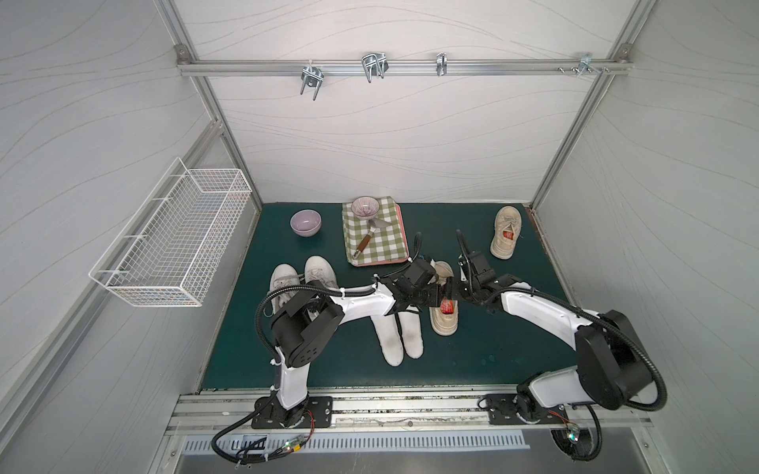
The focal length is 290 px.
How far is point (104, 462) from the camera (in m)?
0.573
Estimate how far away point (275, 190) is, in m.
1.195
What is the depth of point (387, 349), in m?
0.861
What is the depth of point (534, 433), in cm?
72.6
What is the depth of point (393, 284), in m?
0.703
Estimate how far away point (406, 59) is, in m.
0.822
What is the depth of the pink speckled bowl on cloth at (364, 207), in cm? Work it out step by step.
Opposite edges: (350, 207), (379, 207)
True span ≈ 11.9 cm
Span in pixels = 379 - 350 = 29 px
Distance from the camera = focal length × true span / span in pixels = 290 × 11.9 / 29 = 119.0 cm
